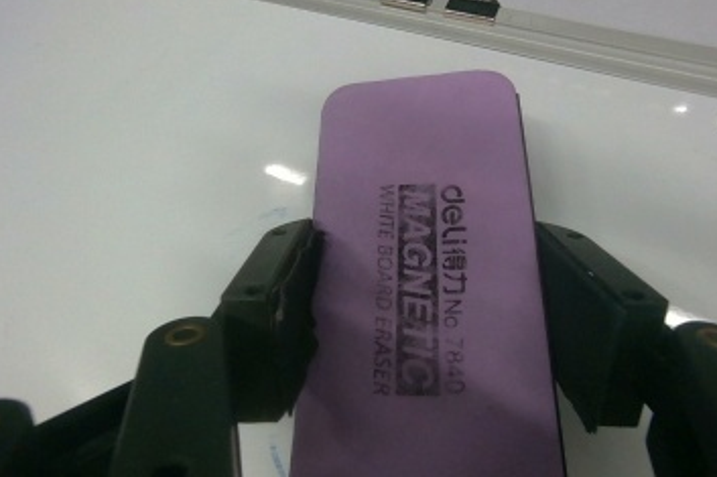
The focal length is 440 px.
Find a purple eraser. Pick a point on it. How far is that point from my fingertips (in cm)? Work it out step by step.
Where the fingertips would meet: pixel (412, 258), depth ≈ 11.2 cm
Purple eraser: pixel (427, 400), depth ≈ 7.8 cm
Forward = object depth - fingertip depth = 7.8 - 11.2 = -3.4 cm
Right of the fingertips ≈ 0.0 cm
Down from the fingertips ≈ 2.3 cm
Distance = √(forward² + right² + down²) = √((-3.4)² + 0.0² + 2.3²) = 4.1 cm
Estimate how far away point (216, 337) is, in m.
0.064
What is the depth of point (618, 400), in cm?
7.0
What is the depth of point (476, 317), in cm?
8.1
